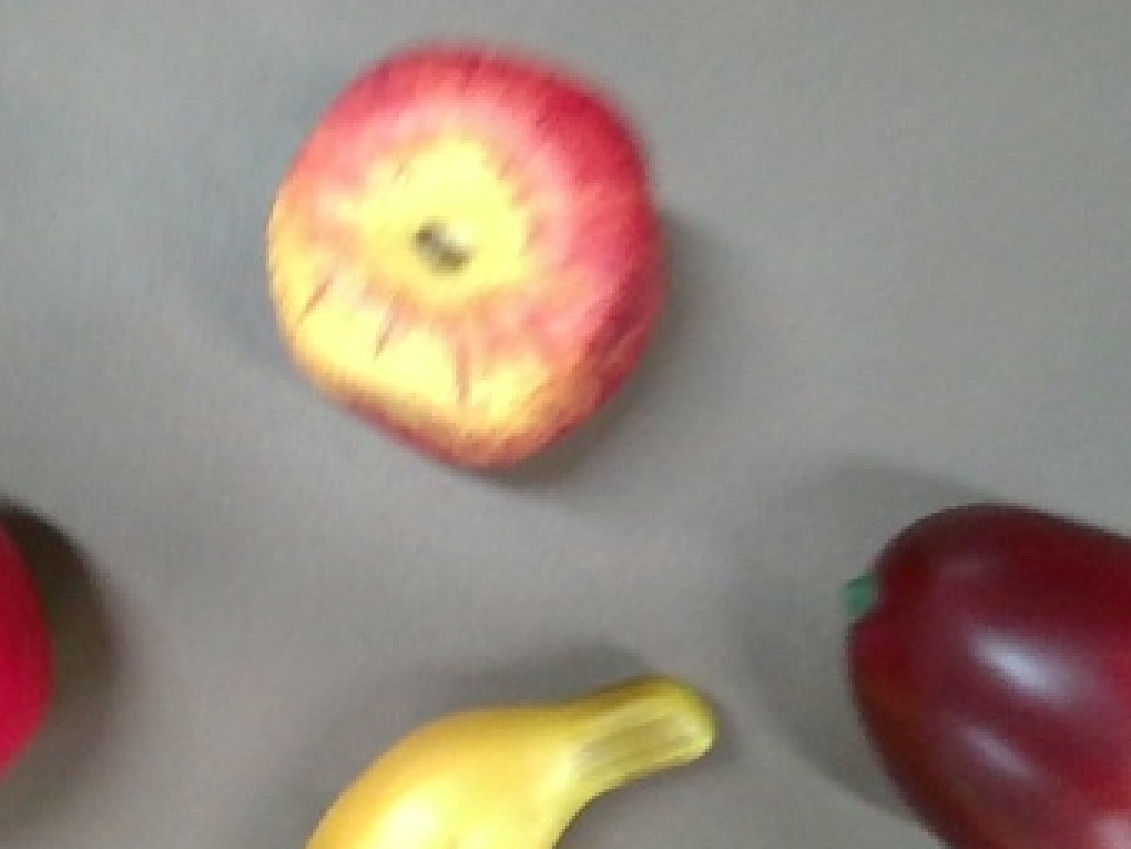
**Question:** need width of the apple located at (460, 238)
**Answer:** 6.7 cm

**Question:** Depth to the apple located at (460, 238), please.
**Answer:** 20.9 cm

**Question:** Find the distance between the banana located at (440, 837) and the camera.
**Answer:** 23.3 cm

